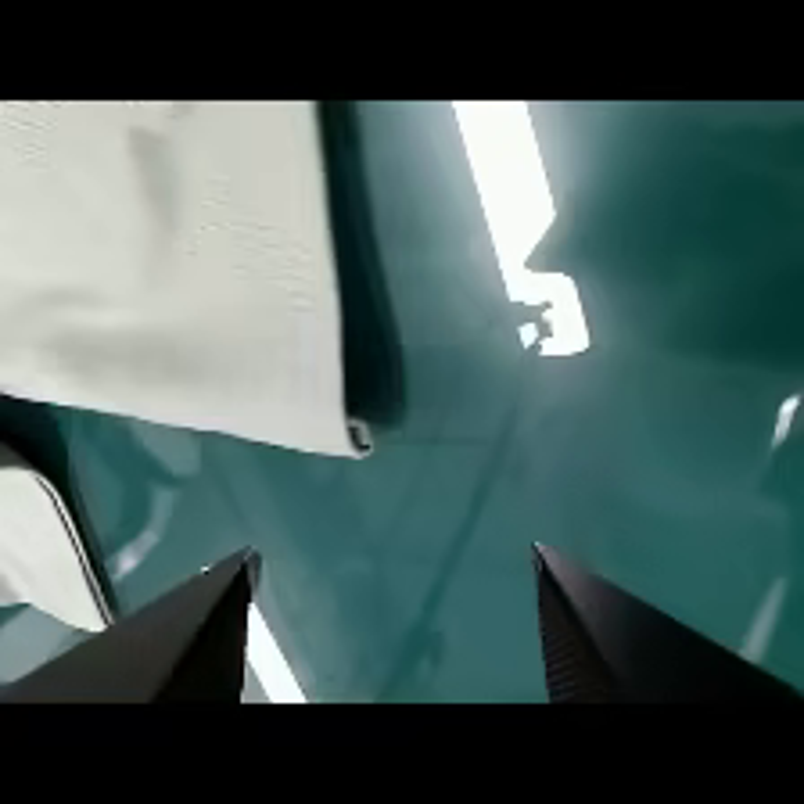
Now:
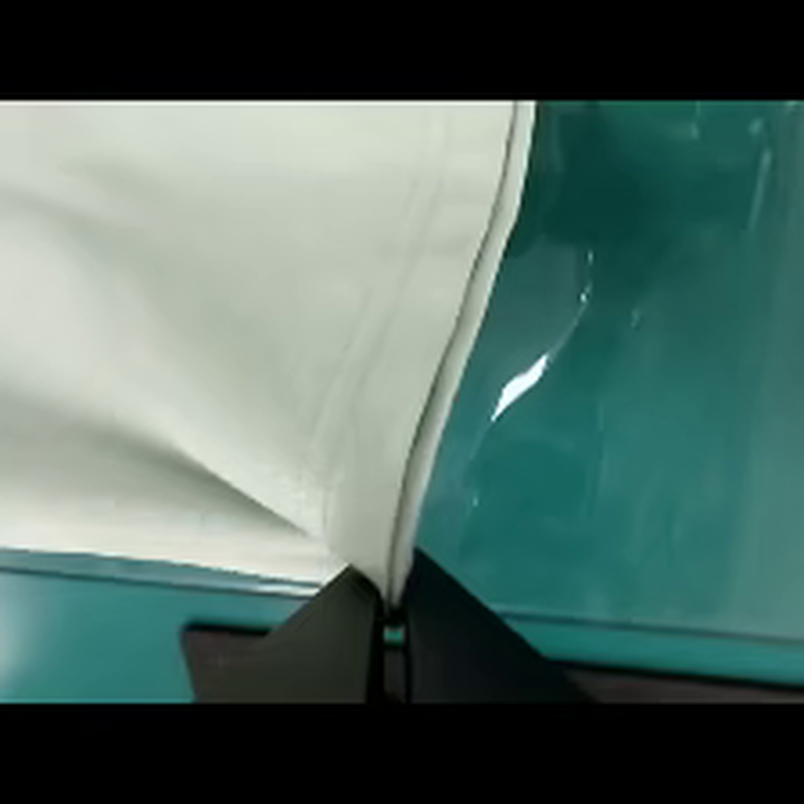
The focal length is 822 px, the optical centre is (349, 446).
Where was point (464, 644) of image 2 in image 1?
on the gripper
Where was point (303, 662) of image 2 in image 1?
on the gripper
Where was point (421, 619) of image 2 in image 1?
on the gripper
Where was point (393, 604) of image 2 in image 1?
on the gripper
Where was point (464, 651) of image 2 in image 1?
on the gripper
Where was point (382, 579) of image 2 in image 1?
on the gripper
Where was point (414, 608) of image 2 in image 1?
on the gripper
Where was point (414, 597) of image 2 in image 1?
on the gripper
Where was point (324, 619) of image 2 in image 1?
on the gripper
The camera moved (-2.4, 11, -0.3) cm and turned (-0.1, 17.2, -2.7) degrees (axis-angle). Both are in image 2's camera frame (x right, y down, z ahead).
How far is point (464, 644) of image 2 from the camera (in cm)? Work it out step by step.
Match in image 1: it moves with the camera, so can't triangulate
Depth ≈ 11.9 cm
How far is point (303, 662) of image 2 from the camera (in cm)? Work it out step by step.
Match in image 1: it moves with the camera, so can't triangulate
Depth ≈ 11.4 cm
